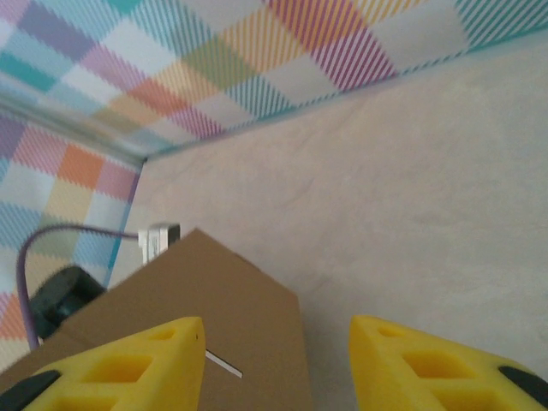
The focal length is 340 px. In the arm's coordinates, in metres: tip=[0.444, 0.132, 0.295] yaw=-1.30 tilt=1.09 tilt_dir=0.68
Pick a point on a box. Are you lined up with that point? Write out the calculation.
Box: at (250, 312)
Where the gripper would land, going straight down: (473, 365)
Gap right in the picture ≈ -0.126 m
Gap up in the picture ≈ 0.039 m
Picture right, in the arm's axes = (cos(yaw), sin(yaw)) = (cos(-1.30), sin(-1.30)) = (0.267, -0.964)
Picture up, in the arm's axes = (-sin(yaw), cos(yaw)) = (0.964, 0.267)
Move = gap right × picture right + gap up × picture up = -0.126 × (0.267, -0.964) + 0.039 × (0.964, 0.267) = (0.004, 0.132) m
Target = tip + move = (0.444, 0.132) + (0.004, 0.132) = (0.448, 0.264) m
Distance to move = √(0.004² + 0.132²) = 0.132 m
Lined up (within 0.02 m)? 0.132 ≥ 0.02, so no
